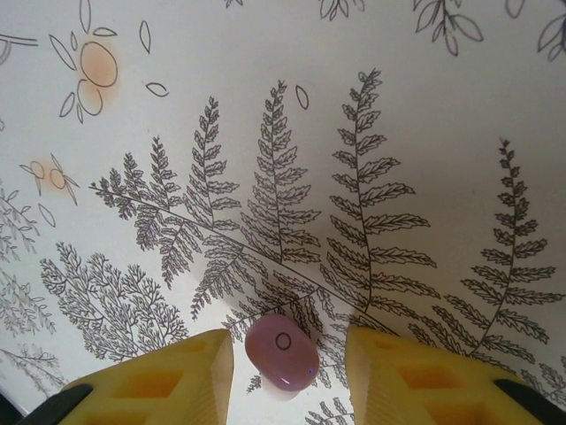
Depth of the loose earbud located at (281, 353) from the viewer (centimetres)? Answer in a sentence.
Looking through the camera, the loose earbud located at (281, 353) is about 8.7 centimetres away.
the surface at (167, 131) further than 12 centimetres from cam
nope
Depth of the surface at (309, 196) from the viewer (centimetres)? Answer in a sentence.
Relative to the camera, the surface at (309, 196) sits at a depth of 8.2 centimetres.
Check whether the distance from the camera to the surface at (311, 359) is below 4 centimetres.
nope
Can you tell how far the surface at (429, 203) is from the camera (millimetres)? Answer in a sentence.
Looking through the camera, the surface at (429, 203) is about 73 millimetres away.
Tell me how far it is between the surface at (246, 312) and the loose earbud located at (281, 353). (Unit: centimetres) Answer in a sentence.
The distance of the surface at (246, 312) from the loose earbud located at (281, 353) is about 2.0 centimetres.
